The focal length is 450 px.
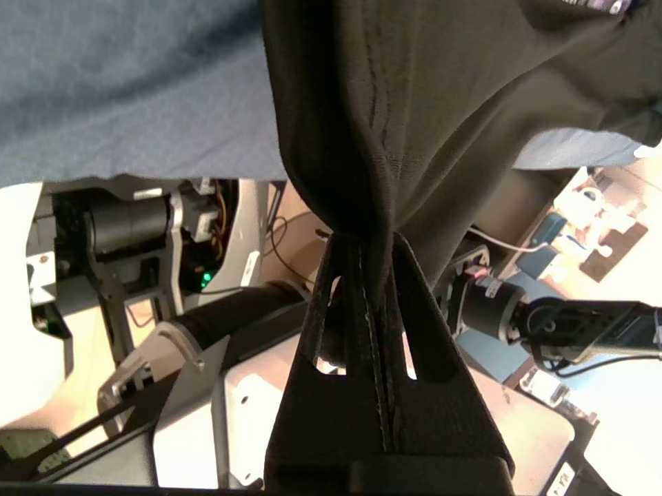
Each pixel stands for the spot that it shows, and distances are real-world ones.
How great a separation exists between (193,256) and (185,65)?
63.2 centimetres

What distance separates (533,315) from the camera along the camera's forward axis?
0.530 metres

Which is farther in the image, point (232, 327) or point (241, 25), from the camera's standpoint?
point (232, 327)

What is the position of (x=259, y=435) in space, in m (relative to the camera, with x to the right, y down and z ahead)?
(-0.060, 0.156, 0.372)

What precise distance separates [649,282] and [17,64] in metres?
1.626

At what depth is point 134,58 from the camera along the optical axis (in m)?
0.135

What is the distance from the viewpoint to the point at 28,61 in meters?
0.119

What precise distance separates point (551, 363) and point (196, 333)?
16.17 inches

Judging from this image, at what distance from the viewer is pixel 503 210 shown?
1276 millimetres

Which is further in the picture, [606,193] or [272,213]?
[606,193]

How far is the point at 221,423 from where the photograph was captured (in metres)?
0.349

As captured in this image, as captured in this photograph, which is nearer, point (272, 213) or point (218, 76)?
point (218, 76)

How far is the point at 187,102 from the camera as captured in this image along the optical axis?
6.40 inches

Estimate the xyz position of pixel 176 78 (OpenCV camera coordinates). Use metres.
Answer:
(-0.051, -0.056, 0.149)

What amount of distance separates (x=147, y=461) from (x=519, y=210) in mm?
1157

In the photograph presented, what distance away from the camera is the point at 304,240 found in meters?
1.012

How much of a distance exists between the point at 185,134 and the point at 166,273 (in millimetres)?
543

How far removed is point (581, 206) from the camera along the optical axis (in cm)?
123.7

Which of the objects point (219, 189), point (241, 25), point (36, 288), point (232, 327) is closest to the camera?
point (241, 25)

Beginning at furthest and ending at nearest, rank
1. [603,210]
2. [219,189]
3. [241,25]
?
[603,210]
[219,189]
[241,25]

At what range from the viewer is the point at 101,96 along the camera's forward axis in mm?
136

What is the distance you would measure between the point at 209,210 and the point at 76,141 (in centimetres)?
57.9

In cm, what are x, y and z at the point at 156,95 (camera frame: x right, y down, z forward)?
(-5.8, -5.0, 14.9)
